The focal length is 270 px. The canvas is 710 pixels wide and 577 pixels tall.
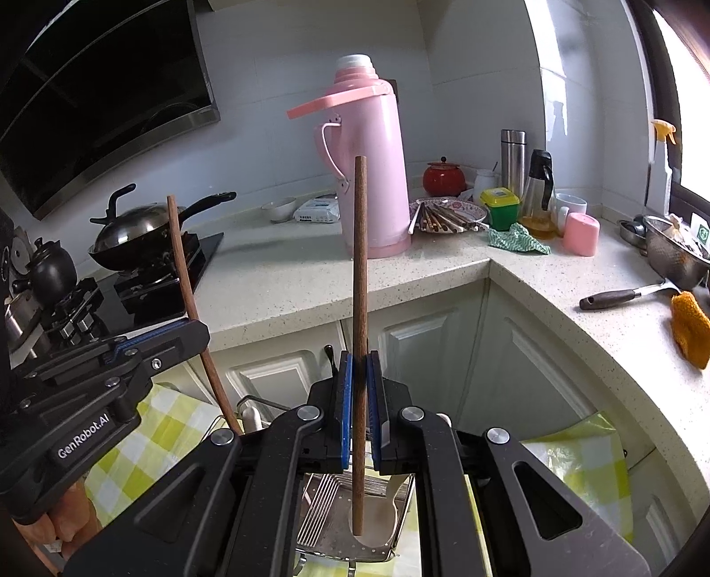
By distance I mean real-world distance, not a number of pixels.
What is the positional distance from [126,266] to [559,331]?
2.859 feet

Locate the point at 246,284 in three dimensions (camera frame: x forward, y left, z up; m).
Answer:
(0.489, 0.208, 0.017)

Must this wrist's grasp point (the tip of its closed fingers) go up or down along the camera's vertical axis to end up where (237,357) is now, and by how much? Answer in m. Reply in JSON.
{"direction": "down", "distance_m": 0.078}

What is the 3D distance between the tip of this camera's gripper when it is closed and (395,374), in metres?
0.476

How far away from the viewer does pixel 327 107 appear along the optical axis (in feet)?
1.024

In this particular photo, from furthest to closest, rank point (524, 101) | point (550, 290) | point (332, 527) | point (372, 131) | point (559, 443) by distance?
point (524, 101), point (372, 131), point (550, 290), point (559, 443), point (332, 527)

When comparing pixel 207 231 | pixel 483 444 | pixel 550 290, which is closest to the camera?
pixel 483 444

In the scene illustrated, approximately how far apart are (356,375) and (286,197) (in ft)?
2.873

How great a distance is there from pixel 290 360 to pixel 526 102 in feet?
2.552

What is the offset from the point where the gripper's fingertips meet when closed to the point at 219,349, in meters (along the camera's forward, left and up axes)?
(0.264, 0.221, -0.054)

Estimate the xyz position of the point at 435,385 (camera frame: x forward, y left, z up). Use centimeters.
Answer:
(64.1, -19.9, -23.1)

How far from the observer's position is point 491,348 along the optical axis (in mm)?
538

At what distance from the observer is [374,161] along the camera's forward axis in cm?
40.4

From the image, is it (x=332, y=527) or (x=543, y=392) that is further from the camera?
(x=543, y=392)

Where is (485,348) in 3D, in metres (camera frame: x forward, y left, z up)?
(0.560, -0.290, -0.124)

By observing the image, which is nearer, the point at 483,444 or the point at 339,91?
the point at 483,444

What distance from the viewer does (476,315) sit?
1.778 ft

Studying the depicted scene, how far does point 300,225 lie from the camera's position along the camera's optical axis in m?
0.726

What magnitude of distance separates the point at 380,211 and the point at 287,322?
0.237 metres

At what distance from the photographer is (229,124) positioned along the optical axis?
2.269 feet

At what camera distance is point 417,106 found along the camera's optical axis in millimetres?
802

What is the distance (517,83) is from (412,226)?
1.580 feet

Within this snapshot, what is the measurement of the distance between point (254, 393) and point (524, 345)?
0.537m

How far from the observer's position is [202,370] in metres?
0.440

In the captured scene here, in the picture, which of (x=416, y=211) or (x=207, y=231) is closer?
(x=416, y=211)

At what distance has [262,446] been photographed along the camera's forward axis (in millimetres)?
64

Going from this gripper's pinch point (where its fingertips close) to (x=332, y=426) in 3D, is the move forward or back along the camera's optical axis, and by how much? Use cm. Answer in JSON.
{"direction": "back", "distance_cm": 5.2}
